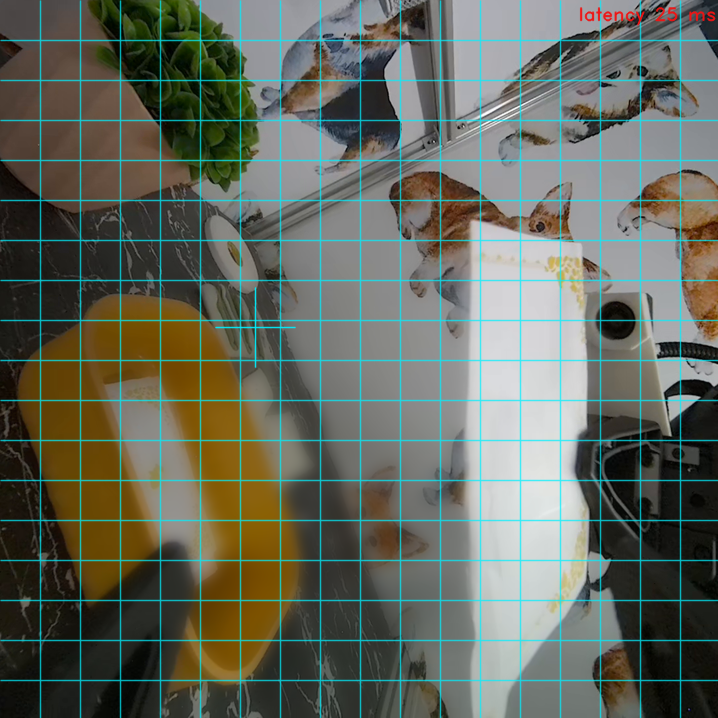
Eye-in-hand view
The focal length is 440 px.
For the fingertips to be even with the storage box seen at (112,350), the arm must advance 23 cm.
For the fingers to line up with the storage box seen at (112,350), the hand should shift 22 cm to the left.
